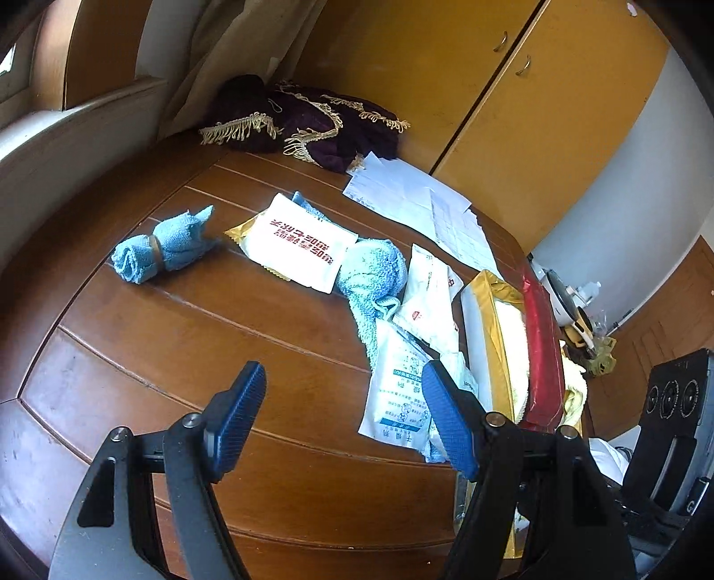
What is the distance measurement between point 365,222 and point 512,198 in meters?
0.532

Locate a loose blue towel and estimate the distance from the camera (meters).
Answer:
(373, 272), 0.202 meters

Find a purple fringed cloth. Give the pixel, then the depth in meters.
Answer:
(308, 120), 0.363 meters

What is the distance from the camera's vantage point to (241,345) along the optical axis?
169 millimetres

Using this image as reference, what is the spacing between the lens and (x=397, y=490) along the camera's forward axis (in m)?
0.146

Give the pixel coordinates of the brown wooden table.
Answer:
(188, 339)

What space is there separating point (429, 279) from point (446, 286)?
19 mm

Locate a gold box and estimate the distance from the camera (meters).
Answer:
(493, 330), 0.222 meters

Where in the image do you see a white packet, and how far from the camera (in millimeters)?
(397, 393), 159 millimeters

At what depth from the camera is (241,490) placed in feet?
0.373

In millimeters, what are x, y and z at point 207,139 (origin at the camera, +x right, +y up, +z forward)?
(-189, 214, 308)

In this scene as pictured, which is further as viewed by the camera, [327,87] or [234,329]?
[327,87]

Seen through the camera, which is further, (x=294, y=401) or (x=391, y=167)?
(x=391, y=167)

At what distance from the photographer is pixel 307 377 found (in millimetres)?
176

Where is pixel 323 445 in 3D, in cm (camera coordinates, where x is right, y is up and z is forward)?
(-1.2, -9.4, 15.0)

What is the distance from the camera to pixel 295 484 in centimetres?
12.8

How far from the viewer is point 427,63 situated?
41.7cm

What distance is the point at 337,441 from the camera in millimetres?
156

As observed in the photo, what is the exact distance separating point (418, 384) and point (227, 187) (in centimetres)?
26.7

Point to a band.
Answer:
(157, 253)

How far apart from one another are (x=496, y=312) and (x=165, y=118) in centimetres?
47.9

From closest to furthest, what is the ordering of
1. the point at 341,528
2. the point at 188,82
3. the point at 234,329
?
the point at 341,528 → the point at 234,329 → the point at 188,82

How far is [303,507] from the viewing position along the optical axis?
4.74 inches
